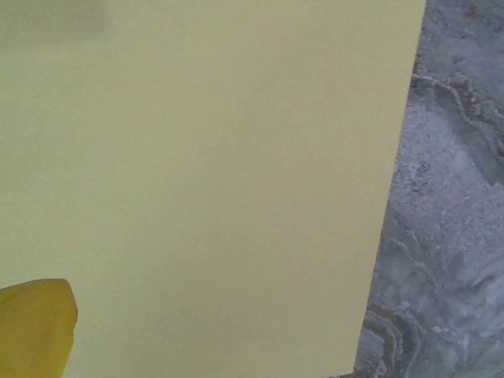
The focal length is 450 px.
Q: in the gripper's own frame, how should the end effector translate to align with the paper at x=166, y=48?
1) left by 40 millimeters, down by 37 millimeters
2) left by 40 millimeters, up by 37 millimeters
3) right by 40 millimeters, up by 37 millimeters
4) right by 40 millimeters, down by 37 millimeters
2)
Tell me whether the jaws would still fall short of the paper once pushed 40 millimeters along their axis.
1) No
2) Yes
2)
